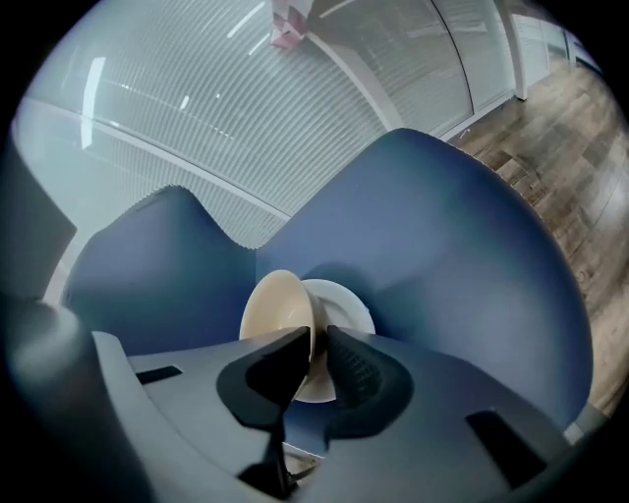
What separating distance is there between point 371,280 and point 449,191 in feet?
0.38

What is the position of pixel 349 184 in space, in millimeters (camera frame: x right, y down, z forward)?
(47, -101, 204)

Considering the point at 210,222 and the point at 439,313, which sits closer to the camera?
the point at 439,313

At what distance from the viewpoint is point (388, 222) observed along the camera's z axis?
0.475ft

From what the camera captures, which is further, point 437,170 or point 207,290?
point 207,290

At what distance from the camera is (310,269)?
201 mm

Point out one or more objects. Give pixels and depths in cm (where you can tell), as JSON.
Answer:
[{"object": "plate", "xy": [352, 304], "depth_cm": 12.7}, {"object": "bowl", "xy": [276, 304]}]

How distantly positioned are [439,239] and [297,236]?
7.88 inches

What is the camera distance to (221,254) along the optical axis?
27.2 centimetres

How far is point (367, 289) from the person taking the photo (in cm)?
13.8

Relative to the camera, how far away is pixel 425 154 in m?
0.14

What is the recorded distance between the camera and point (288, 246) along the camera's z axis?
25.7 centimetres

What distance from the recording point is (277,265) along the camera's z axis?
25.9cm

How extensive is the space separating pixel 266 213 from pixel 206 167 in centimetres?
33.6

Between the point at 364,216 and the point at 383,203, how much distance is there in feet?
0.09

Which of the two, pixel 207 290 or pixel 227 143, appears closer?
pixel 207 290

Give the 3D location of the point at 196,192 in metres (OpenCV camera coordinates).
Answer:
(-0.528, -0.268, 0.517)

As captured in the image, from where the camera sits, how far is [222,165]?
0.47 meters
